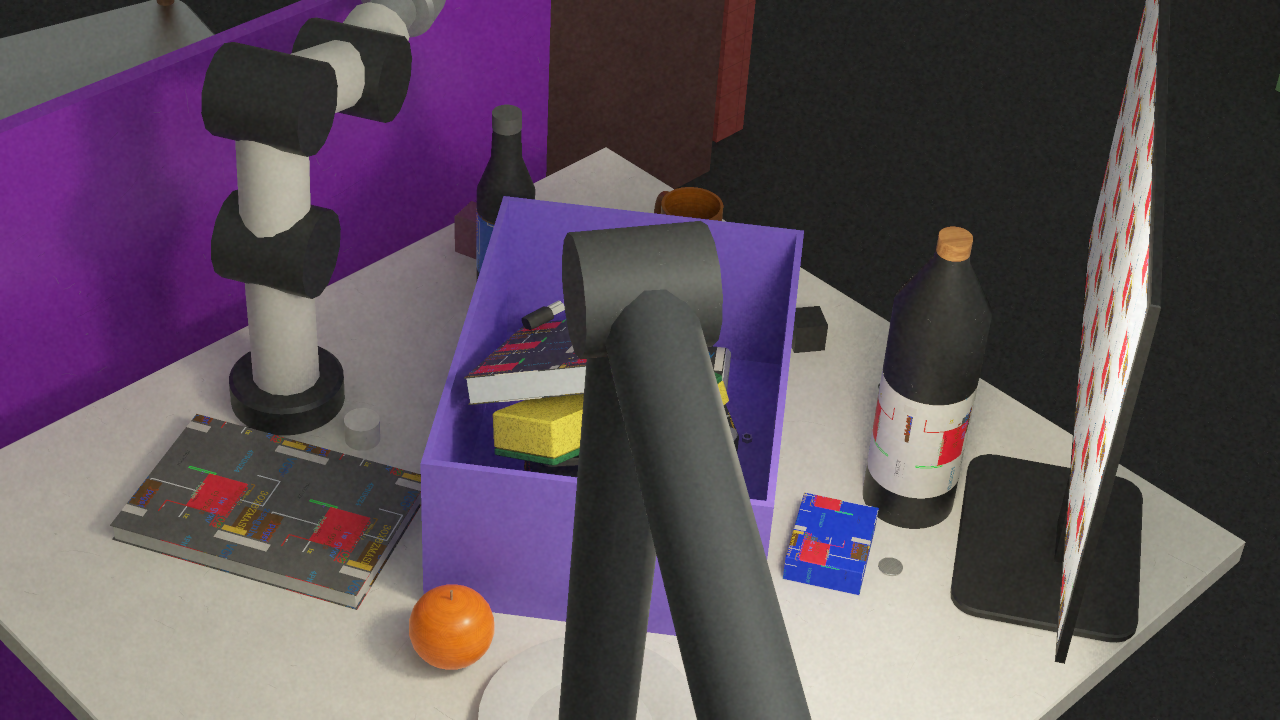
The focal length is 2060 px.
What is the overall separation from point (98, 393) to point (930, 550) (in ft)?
2.952

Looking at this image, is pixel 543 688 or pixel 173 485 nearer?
pixel 543 688

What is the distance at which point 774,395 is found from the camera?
6.860 feet

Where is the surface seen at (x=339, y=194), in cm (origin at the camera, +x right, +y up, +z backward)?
(-33.7, 18.6, -231.0)

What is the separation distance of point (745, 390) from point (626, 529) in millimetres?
846

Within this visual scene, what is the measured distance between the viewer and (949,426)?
1.877 m

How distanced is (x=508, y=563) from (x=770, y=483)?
24.4cm

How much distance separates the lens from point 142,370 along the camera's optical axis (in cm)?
222.4

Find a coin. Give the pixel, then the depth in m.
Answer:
(890, 566), 1.911 m

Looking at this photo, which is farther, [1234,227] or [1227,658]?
[1234,227]

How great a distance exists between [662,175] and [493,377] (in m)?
1.982

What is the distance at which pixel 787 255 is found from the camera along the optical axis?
2.041 metres

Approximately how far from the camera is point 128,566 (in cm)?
186.4

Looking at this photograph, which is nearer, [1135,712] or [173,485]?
[173,485]

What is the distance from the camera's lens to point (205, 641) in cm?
179.9

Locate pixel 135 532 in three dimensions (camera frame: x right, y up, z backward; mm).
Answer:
(-458, -157, -1871)

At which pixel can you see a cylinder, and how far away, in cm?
[362, 429], 198.5 cm

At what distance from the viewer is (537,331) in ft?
6.464

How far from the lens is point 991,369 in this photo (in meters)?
3.433
